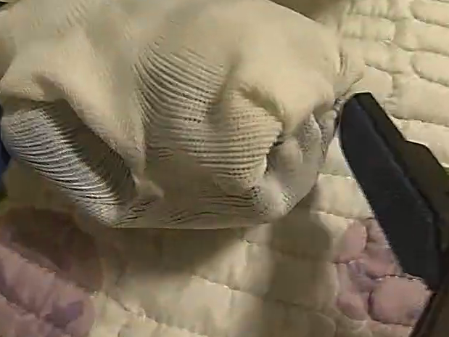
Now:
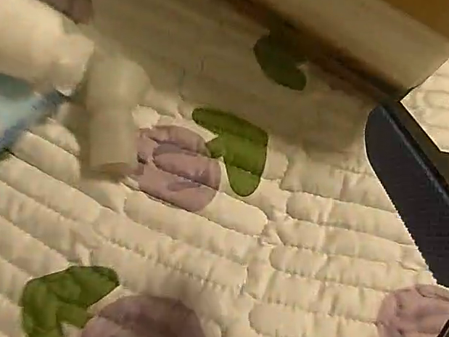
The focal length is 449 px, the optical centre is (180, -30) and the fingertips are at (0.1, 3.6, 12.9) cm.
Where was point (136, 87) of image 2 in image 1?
out of view
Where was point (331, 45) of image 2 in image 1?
out of view
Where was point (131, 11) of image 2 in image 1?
out of view
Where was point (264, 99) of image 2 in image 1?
out of view
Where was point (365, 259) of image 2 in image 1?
[321, 171]
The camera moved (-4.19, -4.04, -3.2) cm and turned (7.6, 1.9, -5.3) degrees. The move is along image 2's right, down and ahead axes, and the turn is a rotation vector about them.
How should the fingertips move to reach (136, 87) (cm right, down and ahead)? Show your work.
Same point in image 1: out of view, so can't triangulate
Depth ≈ 19.8 cm
Right of the camera ≈ -2.0 cm
Down from the camera ≈ 5.3 cm
Offset = (right, down, depth) − fingertips = (-2.0, 5.3, 19.8) − (0.1, 3.6, 12.9) = (-2.1, 1.7, 6.9) cm
Between the fingers? no
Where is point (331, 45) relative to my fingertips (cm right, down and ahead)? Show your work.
Same point in image 1: out of view, so can't triangulate
Depth ≈ 22.1 cm
Right of the camera ≈ 7.8 cm
Down from the camera ≈ 3.9 cm
Offset = (right, down, depth) − fingertips = (7.8, 3.9, 22.1) − (0.1, 3.6, 12.9) = (7.7, 0.3, 9.2) cm
Between the fingers? no
